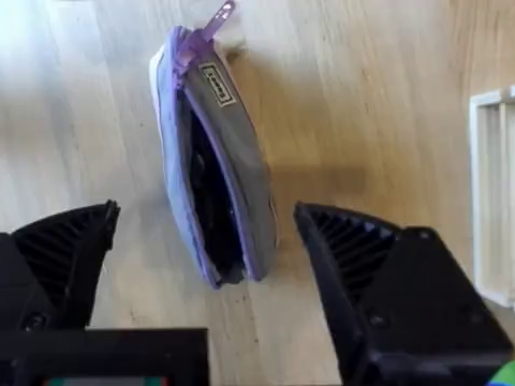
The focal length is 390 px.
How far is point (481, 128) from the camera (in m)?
0.36
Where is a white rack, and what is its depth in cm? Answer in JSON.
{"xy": [510, 193], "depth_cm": 36.0}
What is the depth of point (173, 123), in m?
0.30
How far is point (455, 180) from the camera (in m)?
0.37
